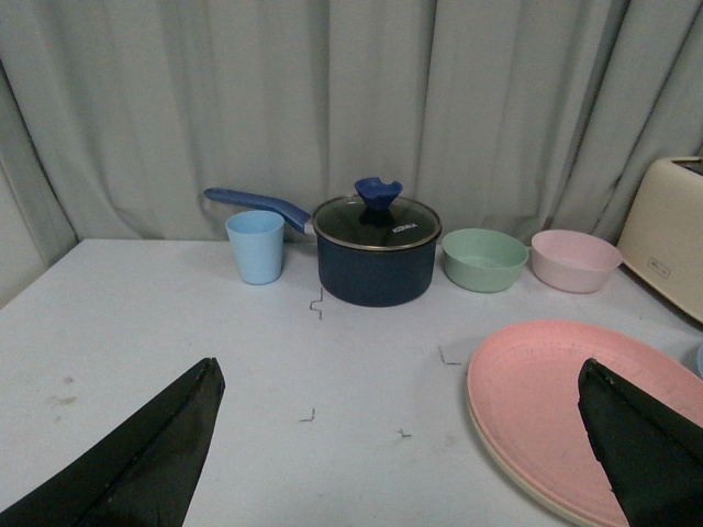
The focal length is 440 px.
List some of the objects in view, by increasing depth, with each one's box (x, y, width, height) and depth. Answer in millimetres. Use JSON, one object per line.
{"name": "pink plate", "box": [468, 321, 235, 206], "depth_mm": 426}
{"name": "dark blue saucepan", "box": [204, 178, 238, 128], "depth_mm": 509}
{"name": "light blue cup", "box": [225, 211, 59, 73], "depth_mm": 551}
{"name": "beige toaster", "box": [617, 157, 86, 165], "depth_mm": 582}
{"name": "gray curtain", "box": [0, 0, 703, 242], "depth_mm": 588}
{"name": "green bowl", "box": [442, 228, 86, 65], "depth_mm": 664}
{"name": "pink bowl", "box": [532, 229, 90, 64], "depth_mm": 667}

